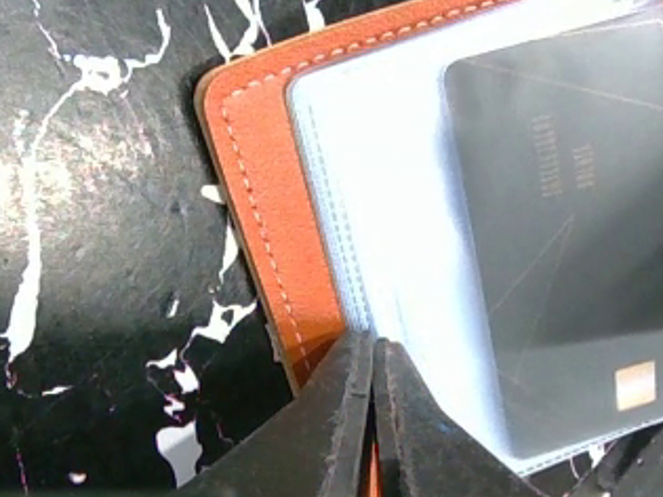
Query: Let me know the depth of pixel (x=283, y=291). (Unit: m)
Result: Close to 0.137 metres.
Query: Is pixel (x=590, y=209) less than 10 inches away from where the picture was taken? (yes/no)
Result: yes
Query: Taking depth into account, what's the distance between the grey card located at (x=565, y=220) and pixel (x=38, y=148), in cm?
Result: Somewhere around 8.8 centimetres.
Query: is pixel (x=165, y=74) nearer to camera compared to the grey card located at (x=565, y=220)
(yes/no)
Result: yes
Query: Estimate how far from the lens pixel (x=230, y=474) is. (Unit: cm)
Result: 8.5 centimetres, roughly.
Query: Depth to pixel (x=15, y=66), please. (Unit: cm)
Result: Close to 10.5 centimetres.
